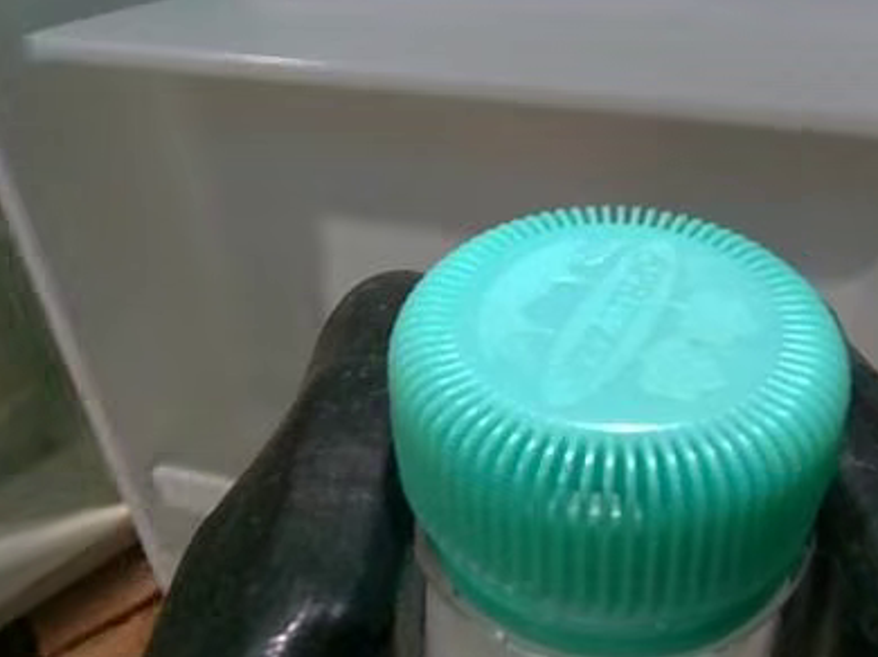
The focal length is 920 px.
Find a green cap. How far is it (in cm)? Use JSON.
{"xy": [620, 381], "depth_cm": 6.1}
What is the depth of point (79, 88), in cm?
33.8
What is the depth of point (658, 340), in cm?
6.4
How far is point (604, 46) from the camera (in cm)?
30.1
